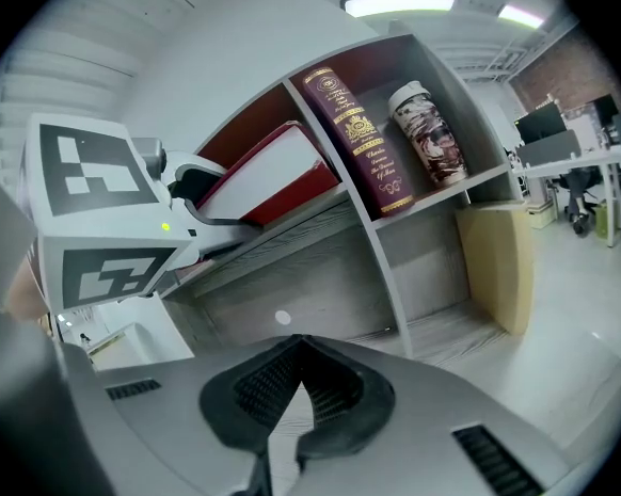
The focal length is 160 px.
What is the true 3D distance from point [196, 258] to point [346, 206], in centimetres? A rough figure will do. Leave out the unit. 28
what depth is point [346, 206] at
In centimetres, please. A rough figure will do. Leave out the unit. 32
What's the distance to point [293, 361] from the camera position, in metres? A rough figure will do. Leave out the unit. 0.09
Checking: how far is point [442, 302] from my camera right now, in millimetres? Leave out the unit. 315
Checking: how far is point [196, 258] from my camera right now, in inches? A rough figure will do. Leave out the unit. 4
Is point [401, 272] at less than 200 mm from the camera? no
